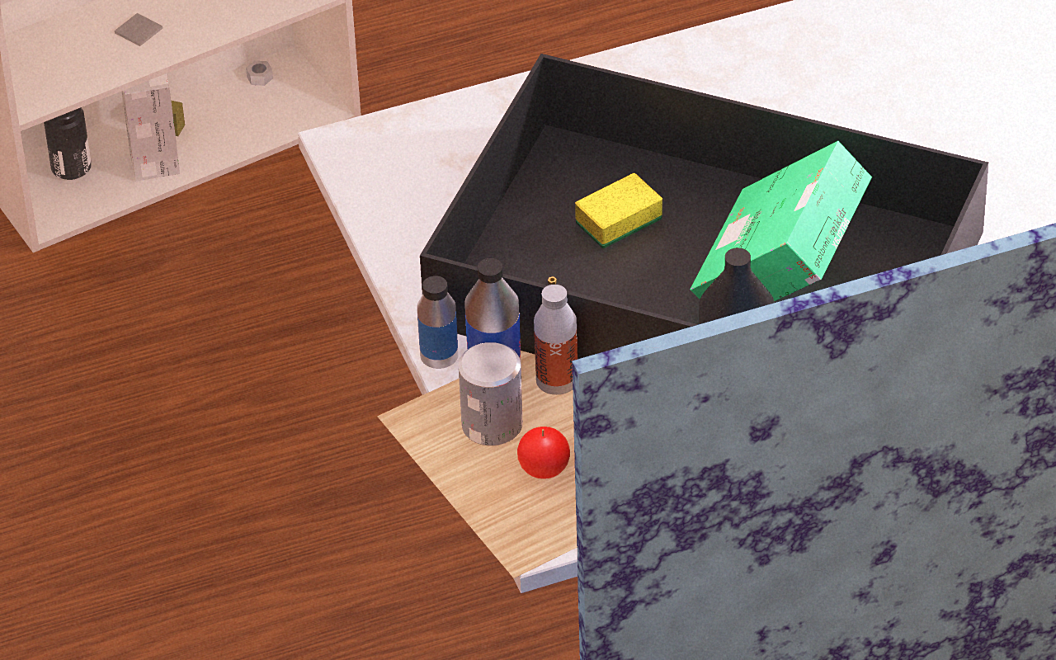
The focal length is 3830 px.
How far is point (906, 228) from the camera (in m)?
4.853
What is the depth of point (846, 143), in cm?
482.7
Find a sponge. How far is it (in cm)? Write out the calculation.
Pixel: (618, 210)
Endpoints: (582, 229), (655, 192)
Apparent size = sqrt((655 - 582)**2 + (229 - 192)**2) = 82 px
True size ~ 10.5 cm
Distance = focal length * true size / apparent size = 3830 * 10.5 / 82 = 490.4 cm
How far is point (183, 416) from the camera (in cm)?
581.9
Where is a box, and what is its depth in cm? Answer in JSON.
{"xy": [791, 222], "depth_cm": 463.6}
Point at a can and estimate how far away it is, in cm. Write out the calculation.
Pixel: (490, 393)
Endpoints: (488, 342), (492, 445)
Apparent size = sqrt((492 - 488)**2 + (445 - 342)**2) = 103 px
True size ~ 12.6 cm
Distance = focal length * true size / apparent size = 3830 * 12.6 / 103 = 468.5 cm
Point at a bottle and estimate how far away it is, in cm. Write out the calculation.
Pixel: (554, 341)
Endpoints: (535, 340), (576, 339)
Apparent size = sqrt((576 - 535)**2 + (340 - 339)**2) = 41 px
True size ~ 5.0 cm
Distance = focal length * true size / apparent size = 3830 * 5.0 / 41 = 467.1 cm
